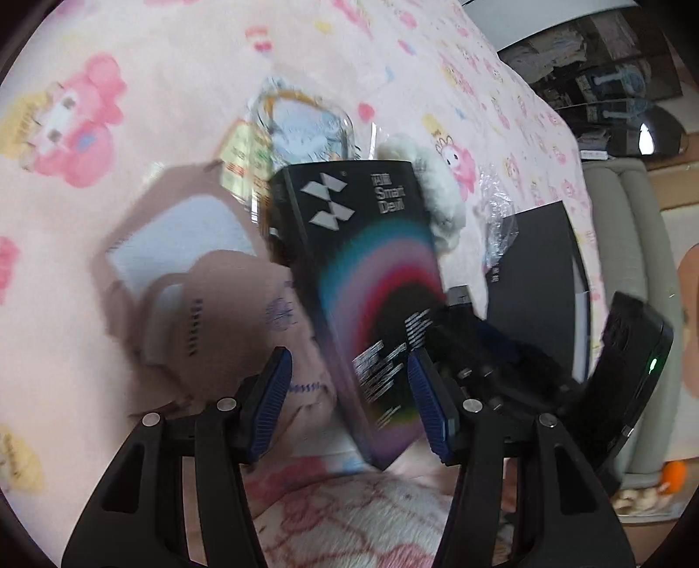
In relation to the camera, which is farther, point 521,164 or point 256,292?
point 521,164

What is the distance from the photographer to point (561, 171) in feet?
2.116

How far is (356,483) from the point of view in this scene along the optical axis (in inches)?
4.63

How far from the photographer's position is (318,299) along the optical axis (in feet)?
0.392

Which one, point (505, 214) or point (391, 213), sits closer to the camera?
point (391, 213)

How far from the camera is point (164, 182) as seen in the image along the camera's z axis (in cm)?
9.6

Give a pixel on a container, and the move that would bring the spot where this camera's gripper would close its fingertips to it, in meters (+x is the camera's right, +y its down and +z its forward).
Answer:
[542,279], offset (0.204, -0.041, 0.096)

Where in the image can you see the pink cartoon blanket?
(130, 65)

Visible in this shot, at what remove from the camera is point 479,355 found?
5.37 inches

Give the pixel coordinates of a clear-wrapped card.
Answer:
(302, 127)

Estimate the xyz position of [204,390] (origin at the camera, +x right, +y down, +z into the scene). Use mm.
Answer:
(-61, 45, 99)

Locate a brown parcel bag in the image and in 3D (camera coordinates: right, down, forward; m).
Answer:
[183,271], at (-0.065, -0.006, 0.093)

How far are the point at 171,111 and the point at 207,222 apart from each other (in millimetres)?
74

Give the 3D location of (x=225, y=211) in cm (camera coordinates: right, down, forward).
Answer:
(-5.3, -3.3, 10.7)

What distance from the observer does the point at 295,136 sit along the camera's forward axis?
142 millimetres

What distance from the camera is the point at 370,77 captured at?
182mm

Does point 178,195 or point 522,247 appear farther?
point 522,247

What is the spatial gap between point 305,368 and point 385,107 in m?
0.213

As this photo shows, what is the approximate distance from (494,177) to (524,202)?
13.1 cm

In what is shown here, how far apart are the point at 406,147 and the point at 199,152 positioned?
0.142 meters

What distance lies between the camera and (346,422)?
0.142 metres
